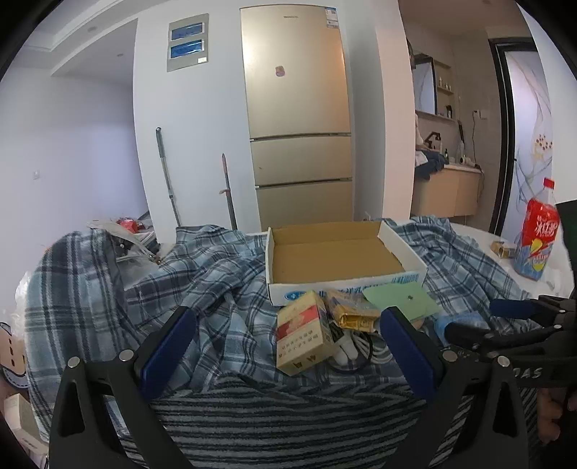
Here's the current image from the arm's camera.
Q: Is pixel [264, 181] out past 2 meters from the camera?
A: No.
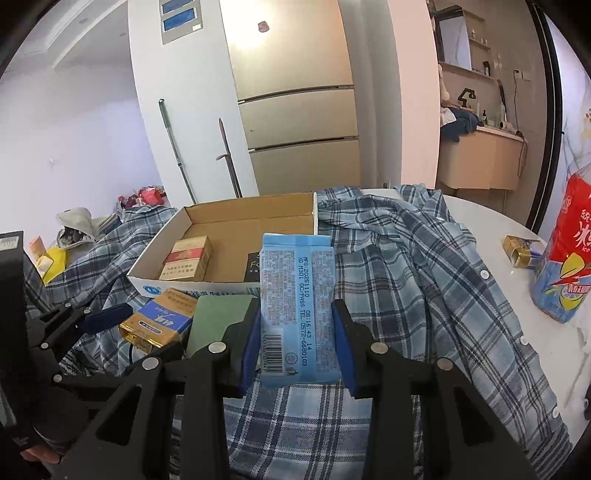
Q: Is pixel [443, 97] out past 2 meters from the camera?
A: No.
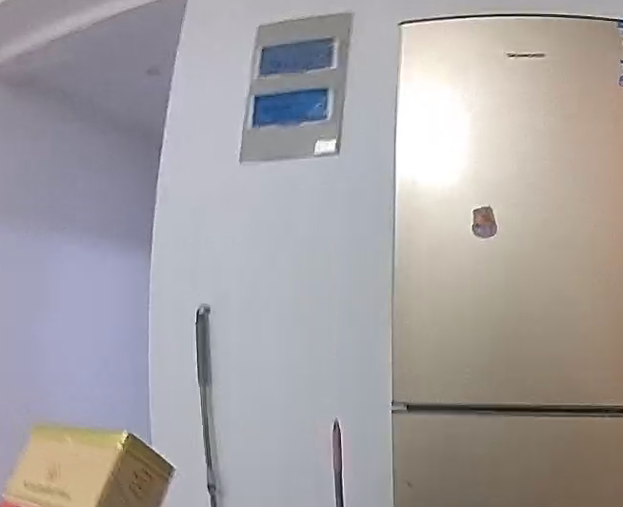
Q: Is pixel [67, 314] out past 2 meters from the camera?
A: Yes.
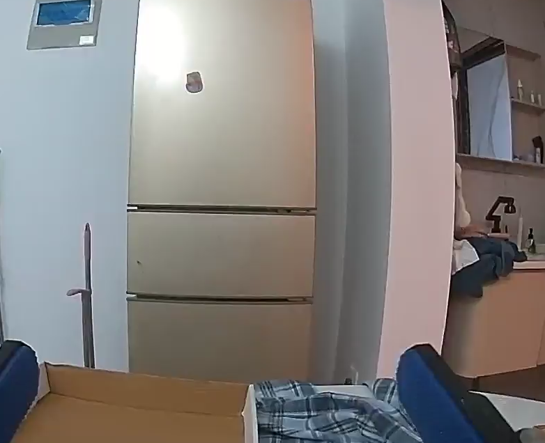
Q: Is pixel [263, 188] out past 0.54 meters from the camera?
A: Yes.
